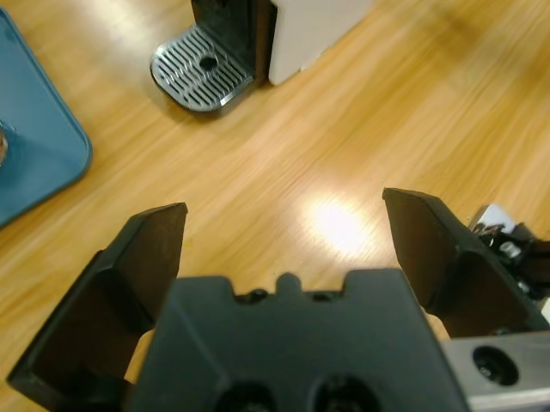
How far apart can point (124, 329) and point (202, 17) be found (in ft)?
0.912

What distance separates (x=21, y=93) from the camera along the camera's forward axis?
9.33 inches

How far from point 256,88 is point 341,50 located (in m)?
0.124

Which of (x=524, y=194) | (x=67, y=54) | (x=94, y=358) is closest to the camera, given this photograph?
(x=94, y=358)

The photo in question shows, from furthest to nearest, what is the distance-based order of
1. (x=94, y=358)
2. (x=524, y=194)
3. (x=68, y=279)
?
(x=524, y=194) → (x=68, y=279) → (x=94, y=358)

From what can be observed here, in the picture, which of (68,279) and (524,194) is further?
(524,194)

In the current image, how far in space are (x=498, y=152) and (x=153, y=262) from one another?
0.414 metres

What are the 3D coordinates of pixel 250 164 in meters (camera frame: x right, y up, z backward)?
(-0.032, 0.061, -0.266)

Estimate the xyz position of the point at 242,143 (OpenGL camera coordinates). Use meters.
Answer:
(-0.040, 0.083, -0.268)

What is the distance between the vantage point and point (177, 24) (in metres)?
0.280

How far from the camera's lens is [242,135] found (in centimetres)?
27.0

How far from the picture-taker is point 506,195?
314 millimetres

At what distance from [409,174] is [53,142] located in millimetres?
367

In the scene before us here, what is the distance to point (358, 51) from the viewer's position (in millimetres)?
315

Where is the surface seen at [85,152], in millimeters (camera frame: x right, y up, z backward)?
(-183, 66, -237)

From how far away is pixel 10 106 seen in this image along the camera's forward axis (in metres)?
0.233

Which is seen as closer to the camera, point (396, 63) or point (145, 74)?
point (145, 74)

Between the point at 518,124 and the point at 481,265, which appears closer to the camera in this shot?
the point at 481,265

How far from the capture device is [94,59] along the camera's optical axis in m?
0.257

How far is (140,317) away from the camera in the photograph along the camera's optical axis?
0.085 metres

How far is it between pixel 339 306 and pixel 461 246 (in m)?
0.046

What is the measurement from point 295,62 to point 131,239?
265 mm

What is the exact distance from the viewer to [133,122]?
0.830 feet
